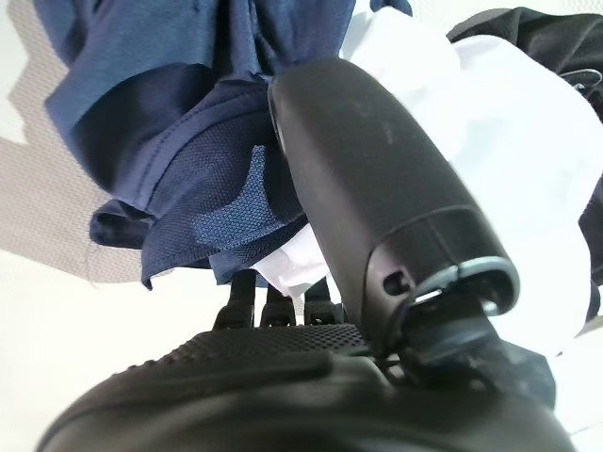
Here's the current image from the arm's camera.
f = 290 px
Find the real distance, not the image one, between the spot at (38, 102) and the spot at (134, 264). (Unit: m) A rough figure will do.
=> I'd say 0.14 m.
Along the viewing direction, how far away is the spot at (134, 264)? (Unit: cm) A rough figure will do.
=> Looks like 27 cm.
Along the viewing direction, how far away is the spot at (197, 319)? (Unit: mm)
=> Close to 315 mm.
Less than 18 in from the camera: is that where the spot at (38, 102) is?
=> Yes
